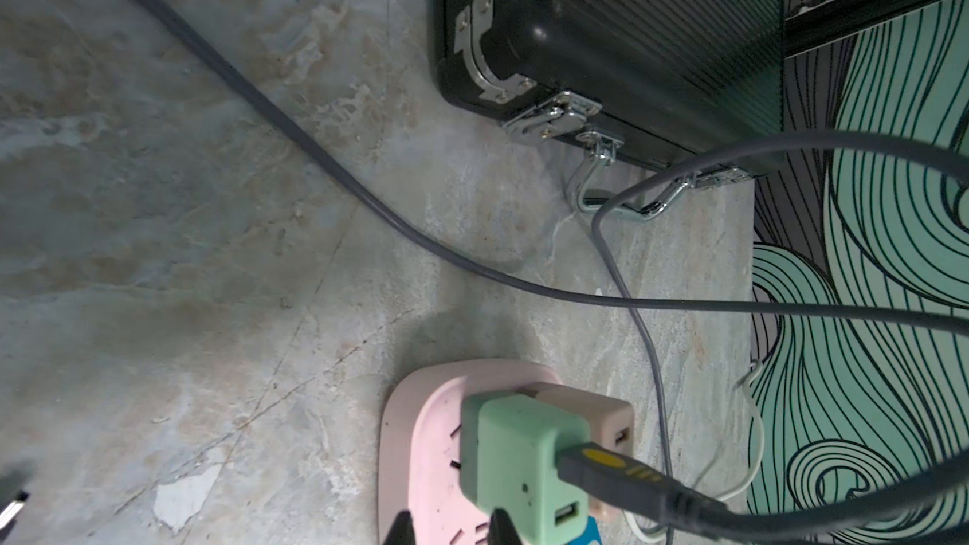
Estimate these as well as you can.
[request] In the image, which direction should the tan charger at (614, 418) be nudged to increase its distance from the pink power strip at (421, 477), left or right?
[reply] Right.
[request] Answer true or false: the pink power strip at (421, 477) is to the right of the tan charger at (614, 418).
[reply] False.
